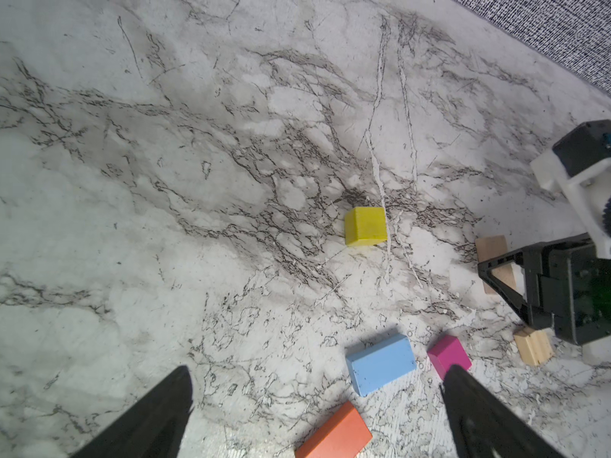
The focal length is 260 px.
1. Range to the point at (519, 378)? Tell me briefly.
Approximately 266 mm.
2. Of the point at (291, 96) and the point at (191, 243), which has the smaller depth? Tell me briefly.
The point at (191, 243) is in front.
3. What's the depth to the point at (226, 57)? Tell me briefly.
Depth: 266 mm.
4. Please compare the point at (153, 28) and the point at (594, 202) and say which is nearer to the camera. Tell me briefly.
The point at (594, 202) is in front.
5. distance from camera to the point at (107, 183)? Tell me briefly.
Looks like 222 mm.
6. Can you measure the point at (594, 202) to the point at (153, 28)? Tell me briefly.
My estimate is 398 mm.
